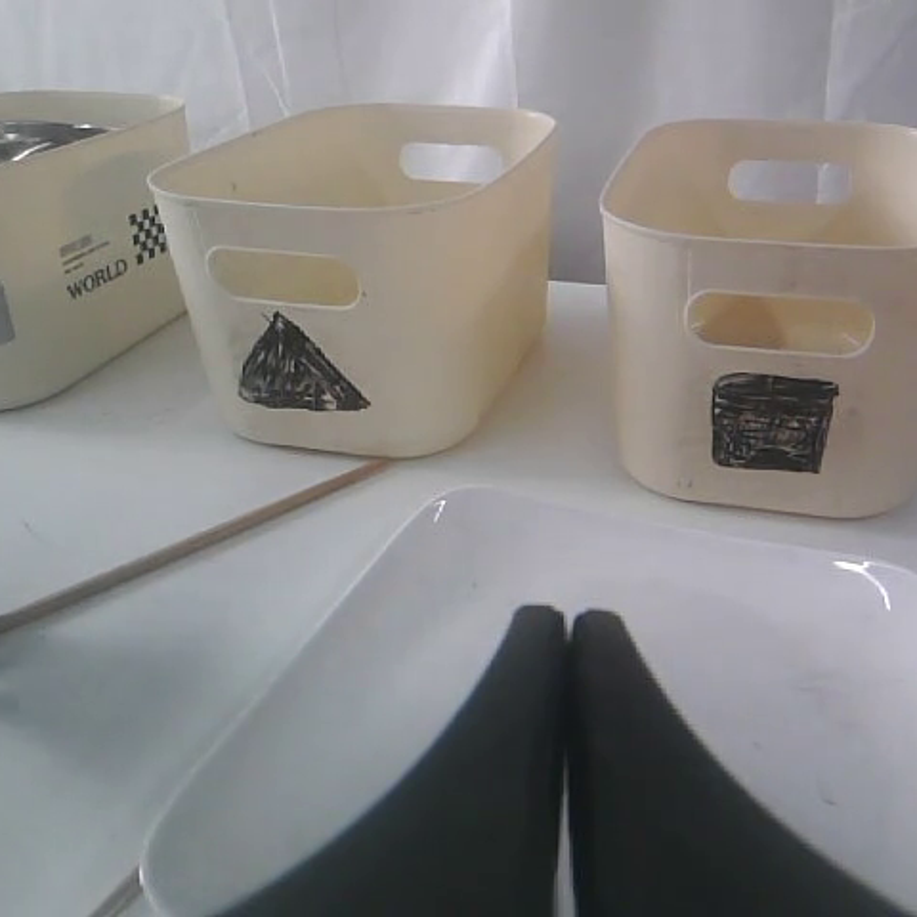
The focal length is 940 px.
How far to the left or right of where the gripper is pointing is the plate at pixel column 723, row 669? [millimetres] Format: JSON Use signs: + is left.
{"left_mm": -63}
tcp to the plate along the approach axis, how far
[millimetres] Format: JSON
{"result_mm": 206}
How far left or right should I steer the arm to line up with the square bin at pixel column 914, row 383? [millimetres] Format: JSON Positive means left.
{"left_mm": -150}
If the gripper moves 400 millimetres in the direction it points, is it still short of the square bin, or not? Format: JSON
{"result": false}
